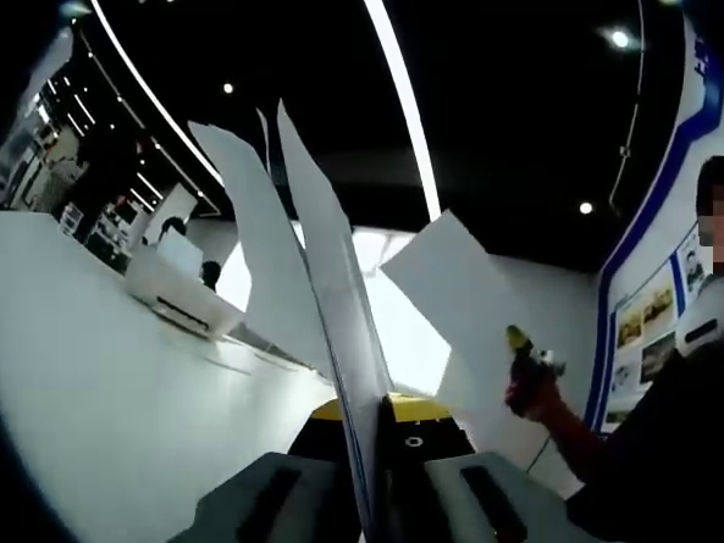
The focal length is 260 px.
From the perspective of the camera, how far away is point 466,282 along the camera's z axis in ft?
1.349

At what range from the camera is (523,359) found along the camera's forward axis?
38.9 cm

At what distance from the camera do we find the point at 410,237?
127.35 inches

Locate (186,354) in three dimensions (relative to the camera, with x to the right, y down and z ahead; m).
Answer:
(-0.339, 0.157, 0.391)

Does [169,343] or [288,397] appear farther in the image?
[288,397]

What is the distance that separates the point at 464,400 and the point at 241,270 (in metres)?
3.831

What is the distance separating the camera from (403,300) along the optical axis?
2805 mm

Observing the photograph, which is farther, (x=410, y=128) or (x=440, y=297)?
(x=410, y=128)

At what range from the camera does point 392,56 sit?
1238mm

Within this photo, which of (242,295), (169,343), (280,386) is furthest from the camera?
(242,295)

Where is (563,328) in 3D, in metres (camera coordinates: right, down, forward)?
(2.002, 0.574, 1.948)

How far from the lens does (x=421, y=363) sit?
2.395 metres

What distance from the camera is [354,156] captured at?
9.004 ft

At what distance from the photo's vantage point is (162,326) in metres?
0.466

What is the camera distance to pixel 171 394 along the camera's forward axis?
199mm

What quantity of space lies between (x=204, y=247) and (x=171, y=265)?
212.92 inches

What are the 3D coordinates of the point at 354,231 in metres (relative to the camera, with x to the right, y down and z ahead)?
(-0.105, -0.573, 3.650)

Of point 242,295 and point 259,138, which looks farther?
point 242,295

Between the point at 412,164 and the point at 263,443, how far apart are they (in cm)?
276.6

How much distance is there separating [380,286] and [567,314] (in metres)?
2.149

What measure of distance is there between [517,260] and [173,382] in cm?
303.3

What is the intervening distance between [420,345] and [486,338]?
2210 mm

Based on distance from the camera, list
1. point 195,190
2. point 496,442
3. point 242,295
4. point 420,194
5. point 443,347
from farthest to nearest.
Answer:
1. point 195,190
2. point 242,295
3. point 420,194
4. point 443,347
5. point 496,442
